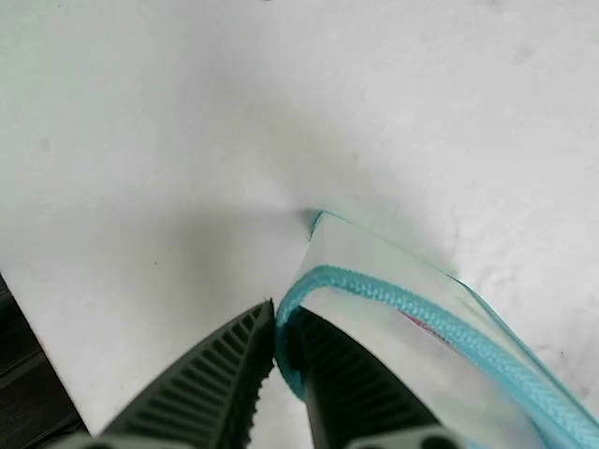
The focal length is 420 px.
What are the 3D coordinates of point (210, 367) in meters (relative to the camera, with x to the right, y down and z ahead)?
(-0.022, 0.034, 0.102)

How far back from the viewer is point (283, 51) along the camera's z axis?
0.33 metres

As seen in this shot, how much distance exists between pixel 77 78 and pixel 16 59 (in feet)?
0.16

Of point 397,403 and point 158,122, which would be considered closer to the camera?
point 397,403

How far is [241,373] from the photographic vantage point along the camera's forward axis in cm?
10.2

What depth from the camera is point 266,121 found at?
31.8 cm

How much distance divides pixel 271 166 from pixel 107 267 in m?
0.14

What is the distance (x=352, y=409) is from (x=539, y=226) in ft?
0.93

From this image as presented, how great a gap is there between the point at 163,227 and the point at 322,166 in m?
0.12

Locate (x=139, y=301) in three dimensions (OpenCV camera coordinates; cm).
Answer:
(-11.2, 5.3, 29.7)

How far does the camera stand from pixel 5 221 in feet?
0.99

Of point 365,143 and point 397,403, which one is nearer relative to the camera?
point 397,403

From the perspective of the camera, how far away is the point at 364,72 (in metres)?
0.33

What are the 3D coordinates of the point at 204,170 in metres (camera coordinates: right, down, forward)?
(-0.070, -0.041, 0.310)

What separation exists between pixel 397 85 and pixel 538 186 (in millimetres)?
133

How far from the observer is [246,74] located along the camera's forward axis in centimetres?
32.5

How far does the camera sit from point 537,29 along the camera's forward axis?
341mm

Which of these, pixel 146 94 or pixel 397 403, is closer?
pixel 397 403

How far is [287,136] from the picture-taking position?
31.7 cm

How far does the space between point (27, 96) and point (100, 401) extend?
8.92 inches

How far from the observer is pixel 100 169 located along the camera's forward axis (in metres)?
0.31
